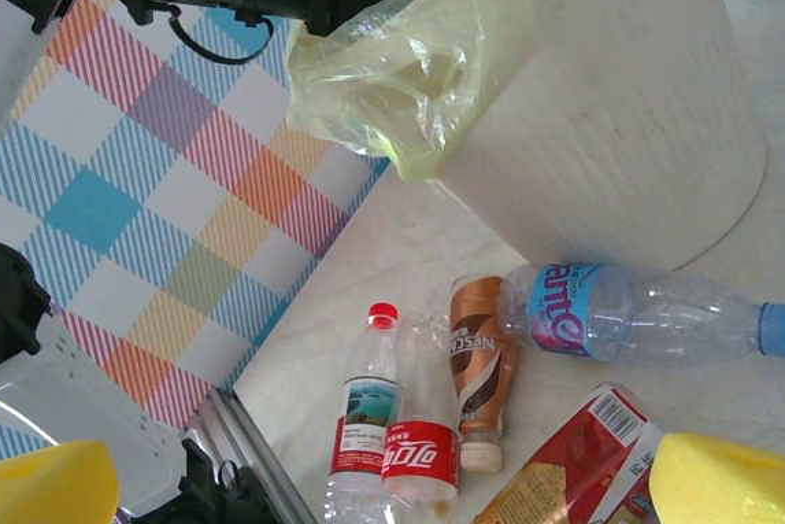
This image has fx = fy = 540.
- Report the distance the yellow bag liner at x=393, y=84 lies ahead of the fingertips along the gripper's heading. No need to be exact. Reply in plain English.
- Measured along the approach axis, the fingertips are short of the yellow bag liner at x=393, y=84 by 24 cm.
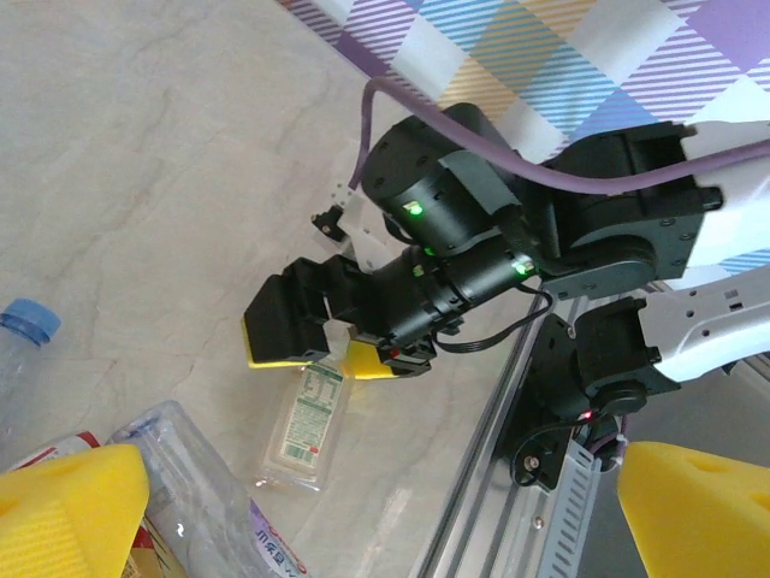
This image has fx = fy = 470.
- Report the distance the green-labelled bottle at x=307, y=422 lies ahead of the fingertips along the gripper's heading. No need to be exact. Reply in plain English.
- Measured along the approach axis, the fingertips are short of the green-labelled bottle at x=307, y=422 by 19 cm.
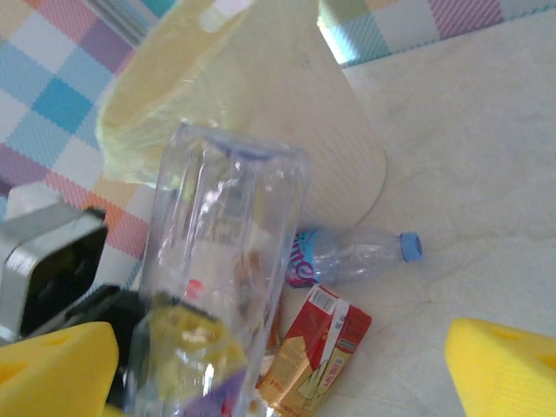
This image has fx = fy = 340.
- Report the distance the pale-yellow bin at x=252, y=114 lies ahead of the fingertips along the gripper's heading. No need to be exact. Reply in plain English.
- Measured along the approach axis, the fingertips are short of the pale-yellow bin at x=252, y=114 by 24 cm.
